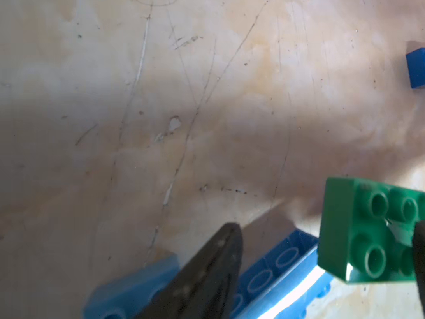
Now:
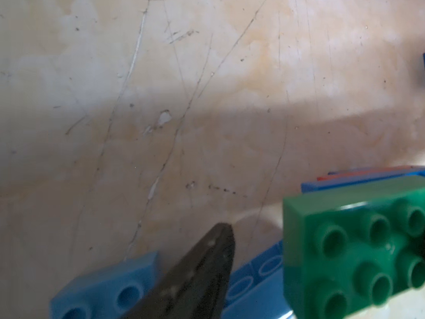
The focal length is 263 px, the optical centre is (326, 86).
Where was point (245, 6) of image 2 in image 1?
[246, 11]
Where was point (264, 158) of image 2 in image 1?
[271, 158]
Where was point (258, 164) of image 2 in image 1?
[266, 164]
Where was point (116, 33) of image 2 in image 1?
[121, 40]
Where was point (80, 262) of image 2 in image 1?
[100, 272]
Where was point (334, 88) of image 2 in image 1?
[331, 88]
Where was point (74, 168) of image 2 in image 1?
[87, 178]
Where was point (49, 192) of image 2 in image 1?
[63, 204]
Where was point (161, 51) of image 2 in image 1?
[167, 58]
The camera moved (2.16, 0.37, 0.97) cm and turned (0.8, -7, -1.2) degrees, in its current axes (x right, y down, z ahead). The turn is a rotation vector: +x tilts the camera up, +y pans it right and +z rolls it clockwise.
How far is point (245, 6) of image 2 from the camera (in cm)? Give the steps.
Same point in image 1: (246, 11)
Lens distortion: small
With the camera's turn undone = (246, 11) rotated by (-0.8, 7, 1.2) degrees = (282, 16)
Disparity in x = 282 - 245 = 37 px
Pixels from centre = 282 - 326 = -44 px
Depth = (focal length × move right - pixels from centre × move ahead) / disparity = (263 × 2.16 - (-44) × 0.97) / 37 = (568.08 - (-42.68)) / 37 = 610.76 / 37 = 16.5 cm
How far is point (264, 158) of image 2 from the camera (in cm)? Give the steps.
Same point in image 1: (271, 158)
Lens distortion: small, but non-square pixels can throw off triangulation
Estimated depth ≈ 15.3 cm
